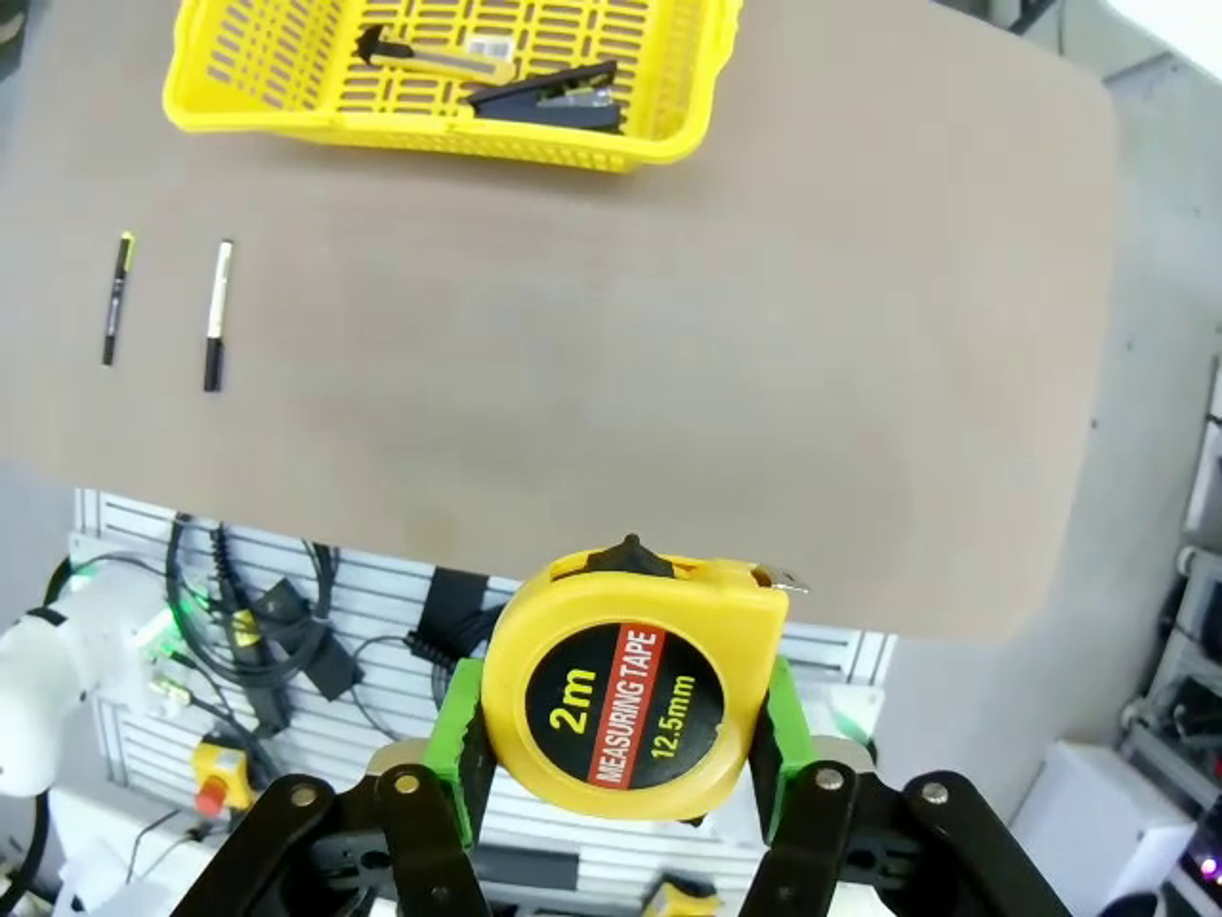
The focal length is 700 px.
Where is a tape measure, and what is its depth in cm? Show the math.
Pixel: (627, 688)
Edges: (494, 629), (755, 717)
Apparent size = sqrt((755 - 494)**2 + (717 - 629)**2) = 275 px
True size ~ 5.1 cm
Depth = focal length * true size / apparent size = 700 * 5.1 / 275 = 13.0 cm
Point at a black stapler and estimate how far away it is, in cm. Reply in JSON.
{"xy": [545, 90], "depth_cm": 48.4}
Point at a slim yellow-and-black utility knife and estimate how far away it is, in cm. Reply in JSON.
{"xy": [438, 56], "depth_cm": 49.0}
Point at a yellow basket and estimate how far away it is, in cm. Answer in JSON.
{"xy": [442, 125], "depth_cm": 34.3}
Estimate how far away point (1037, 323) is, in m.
0.55
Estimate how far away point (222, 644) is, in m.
0.73
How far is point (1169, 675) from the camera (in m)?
1.45
